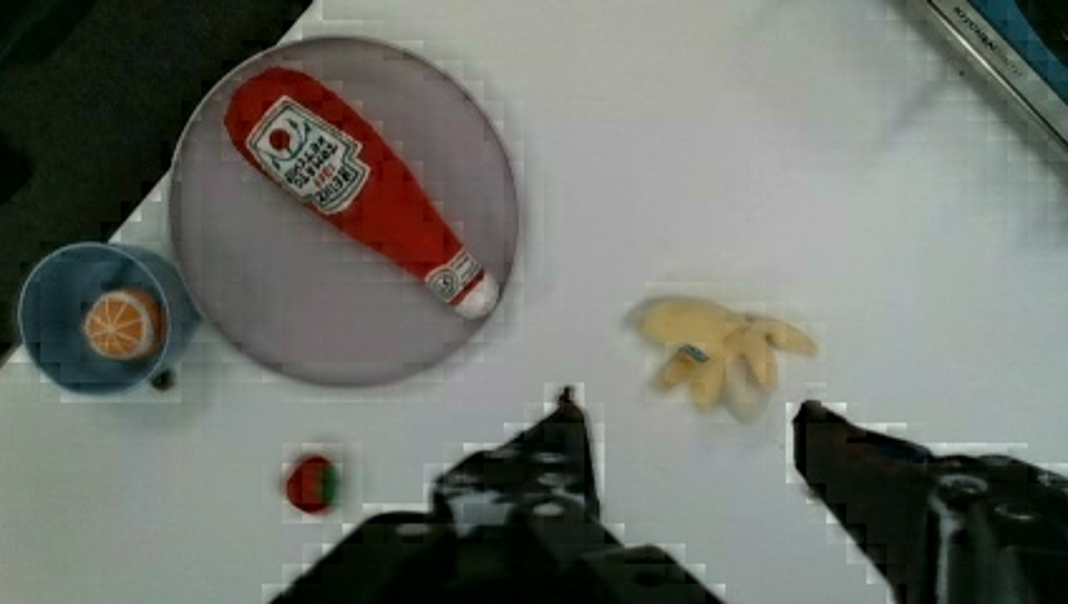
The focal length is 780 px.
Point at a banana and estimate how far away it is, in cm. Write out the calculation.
Pixel: (721, 353)
Endpoints: (702, 409), (729, 307)
Apparent size = sqrt((729 - 702)**2 + (409 - 307)**2) = 106 px
Physical size ~ 7.8 cm
Depth = focal length * physical size / apparent size = 780 * 7.8 / 106 = 57.4 cm
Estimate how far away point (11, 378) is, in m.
0.56
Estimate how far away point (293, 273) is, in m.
0.57
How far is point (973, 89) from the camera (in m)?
0.58
